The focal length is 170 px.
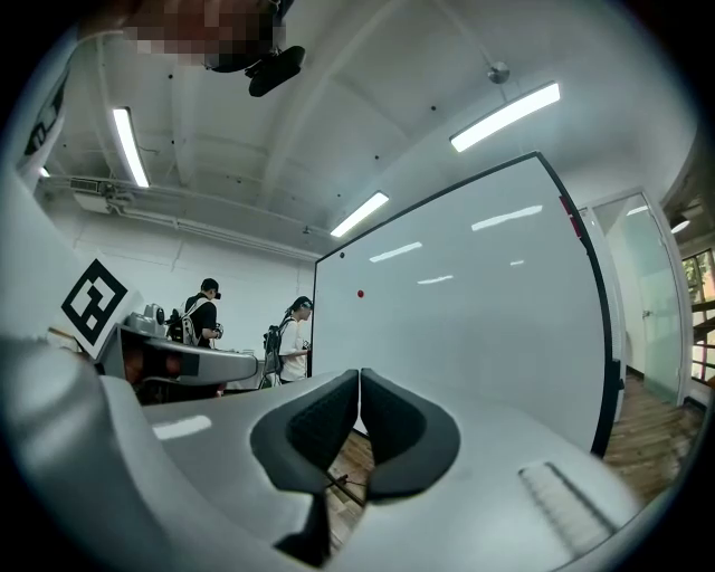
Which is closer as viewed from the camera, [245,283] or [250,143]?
[250,143]

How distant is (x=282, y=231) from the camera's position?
3164 millimetres

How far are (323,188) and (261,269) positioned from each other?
195.9 cm

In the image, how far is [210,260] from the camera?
8.207ft

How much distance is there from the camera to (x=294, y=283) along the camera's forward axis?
3.414m

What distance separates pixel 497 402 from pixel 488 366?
0.094 metres

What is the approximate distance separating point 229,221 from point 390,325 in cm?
347.1

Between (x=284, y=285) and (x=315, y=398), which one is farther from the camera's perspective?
(x=284, y=285)

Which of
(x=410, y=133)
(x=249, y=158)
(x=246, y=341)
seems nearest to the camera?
(x=410, y=133)

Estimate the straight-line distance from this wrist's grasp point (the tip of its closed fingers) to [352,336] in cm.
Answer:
62.2

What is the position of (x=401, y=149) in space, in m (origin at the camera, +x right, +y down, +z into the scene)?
(0.640, -1.964, 2.053)

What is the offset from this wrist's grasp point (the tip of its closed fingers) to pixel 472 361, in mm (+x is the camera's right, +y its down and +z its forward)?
(298, 147, 254)

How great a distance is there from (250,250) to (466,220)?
141.85 inches

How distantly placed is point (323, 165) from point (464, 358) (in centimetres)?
298.9

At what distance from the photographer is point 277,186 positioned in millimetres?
2636

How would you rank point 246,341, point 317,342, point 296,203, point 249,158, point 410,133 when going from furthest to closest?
point 296,203, point 246,341, point 249,158, point 410,133, point 317,342

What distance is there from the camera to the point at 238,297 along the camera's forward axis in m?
2.687

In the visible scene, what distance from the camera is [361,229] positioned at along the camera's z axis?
359.3 cm

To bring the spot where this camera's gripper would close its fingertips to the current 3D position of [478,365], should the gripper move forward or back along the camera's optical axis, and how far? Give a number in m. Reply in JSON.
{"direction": "forward", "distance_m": 0.239}

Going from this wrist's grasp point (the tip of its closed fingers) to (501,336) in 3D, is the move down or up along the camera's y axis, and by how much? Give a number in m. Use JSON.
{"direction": "down", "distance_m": 0.076}

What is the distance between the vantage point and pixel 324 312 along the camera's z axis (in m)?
0.901

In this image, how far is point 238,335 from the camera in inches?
98.53

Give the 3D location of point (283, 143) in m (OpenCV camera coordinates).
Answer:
(-1.079, -2.021, 1.914)

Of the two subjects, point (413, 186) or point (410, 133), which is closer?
point (410, 133)

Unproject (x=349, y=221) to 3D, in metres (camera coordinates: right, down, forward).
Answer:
(-0.132, -0.925, 2.455)

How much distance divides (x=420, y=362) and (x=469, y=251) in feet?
1.155

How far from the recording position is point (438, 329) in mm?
448
